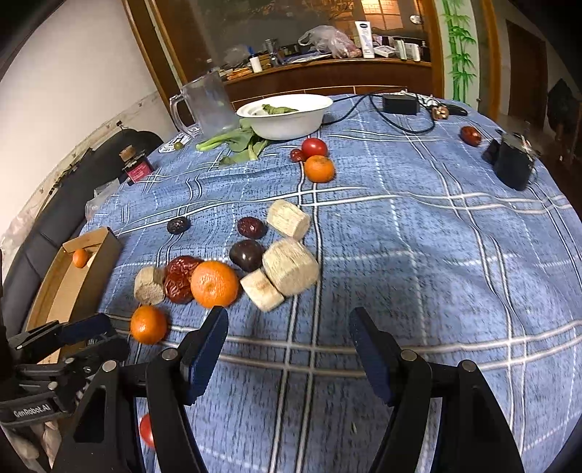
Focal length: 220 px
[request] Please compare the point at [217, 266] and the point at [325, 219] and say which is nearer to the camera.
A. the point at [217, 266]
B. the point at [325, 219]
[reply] A
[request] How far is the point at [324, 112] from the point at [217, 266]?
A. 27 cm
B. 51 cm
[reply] A
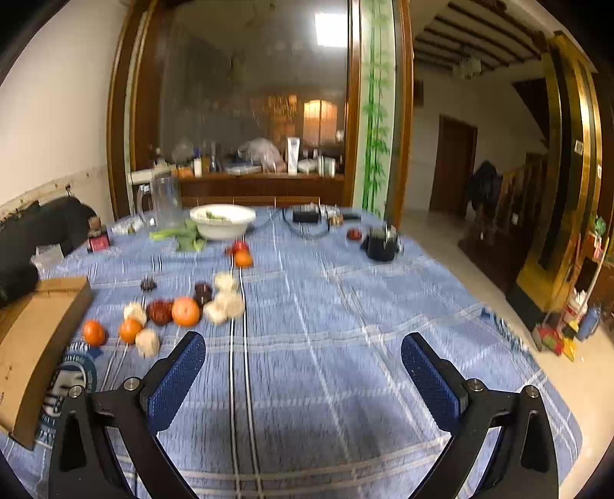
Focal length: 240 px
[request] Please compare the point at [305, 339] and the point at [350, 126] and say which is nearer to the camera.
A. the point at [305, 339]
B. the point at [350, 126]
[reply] A
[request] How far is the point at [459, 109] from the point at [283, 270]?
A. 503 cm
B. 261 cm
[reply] A
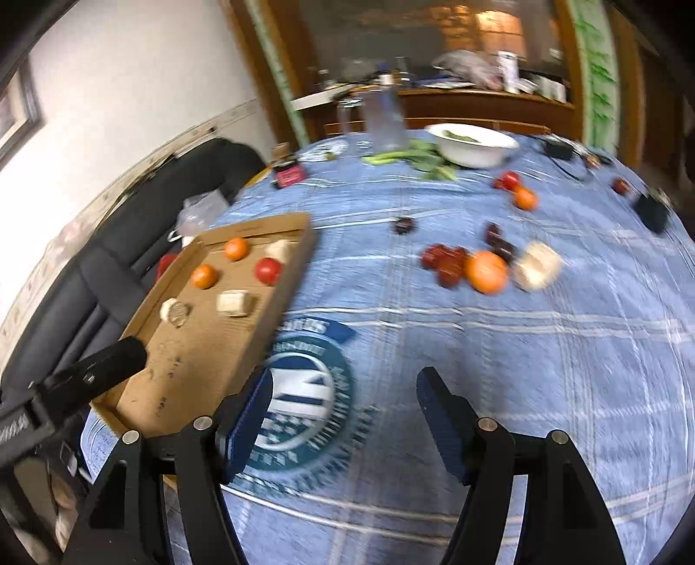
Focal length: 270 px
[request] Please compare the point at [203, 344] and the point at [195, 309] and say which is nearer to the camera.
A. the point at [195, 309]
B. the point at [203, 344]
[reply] B
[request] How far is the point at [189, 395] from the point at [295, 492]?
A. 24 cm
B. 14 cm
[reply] B
